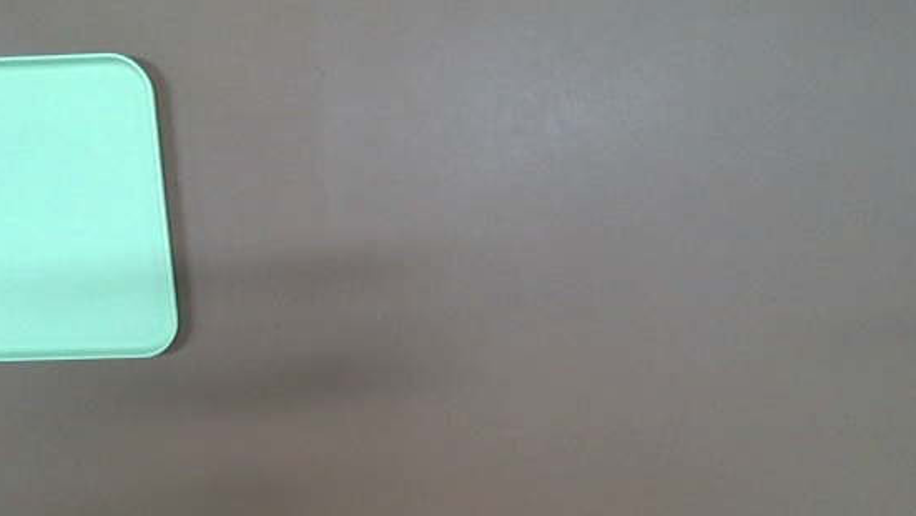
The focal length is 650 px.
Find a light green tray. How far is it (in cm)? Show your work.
Location: (27, 230)
Opposite edges: (23, 59), (32, 358)
Size in pixels = sqrt((32 - 23)^2 + (358 - 59)^2) = 299 px
Actual size ≈ 26.7 cm
Distance = focal length * actual size / size in pixels = 650 * 26.7 / 299 = 58.0 cm
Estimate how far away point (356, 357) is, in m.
0.598
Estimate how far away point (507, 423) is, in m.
0.609
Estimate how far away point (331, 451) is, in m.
0.618
